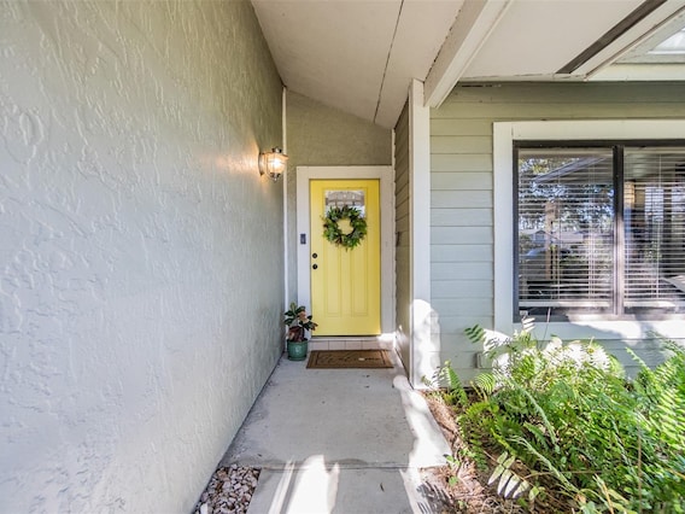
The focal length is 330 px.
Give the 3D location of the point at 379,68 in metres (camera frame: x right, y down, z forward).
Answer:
(0.29, -1.46, 2.56)

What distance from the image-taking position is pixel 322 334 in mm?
3697

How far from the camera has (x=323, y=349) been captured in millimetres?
3619

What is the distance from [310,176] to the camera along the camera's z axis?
3.65 m

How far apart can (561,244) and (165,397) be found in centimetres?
280

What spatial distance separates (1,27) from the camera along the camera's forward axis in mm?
659

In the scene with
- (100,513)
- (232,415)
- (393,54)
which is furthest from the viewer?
(393,54)

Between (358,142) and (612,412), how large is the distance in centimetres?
308

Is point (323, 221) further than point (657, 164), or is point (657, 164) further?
point (323, 221)

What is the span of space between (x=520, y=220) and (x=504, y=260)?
1.14 ft

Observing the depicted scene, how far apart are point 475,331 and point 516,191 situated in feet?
3.71

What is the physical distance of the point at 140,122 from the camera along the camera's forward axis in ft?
3.53

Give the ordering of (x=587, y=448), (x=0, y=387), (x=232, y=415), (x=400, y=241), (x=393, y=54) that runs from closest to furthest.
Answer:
1. (x=0, y=387)
2. (x=587, y=448)
3. (x=232, y=415)
4. (x=393, y=54)
5. (x=400, y=241)

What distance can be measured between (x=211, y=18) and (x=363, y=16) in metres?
0.96

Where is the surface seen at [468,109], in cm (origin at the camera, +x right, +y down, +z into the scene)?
(98, -114, 255)

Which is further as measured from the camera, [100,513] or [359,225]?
[359,225]

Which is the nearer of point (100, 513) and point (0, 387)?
point (0, 387)

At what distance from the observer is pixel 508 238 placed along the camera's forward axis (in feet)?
8.32

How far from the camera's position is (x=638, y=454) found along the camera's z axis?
1300 mm

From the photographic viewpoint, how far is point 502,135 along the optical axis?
254 centimetres

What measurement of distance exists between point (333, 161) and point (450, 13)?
195cm

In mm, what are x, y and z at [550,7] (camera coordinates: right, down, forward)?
(1090, -1302, 1716)

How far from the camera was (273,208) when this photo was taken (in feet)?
9.92
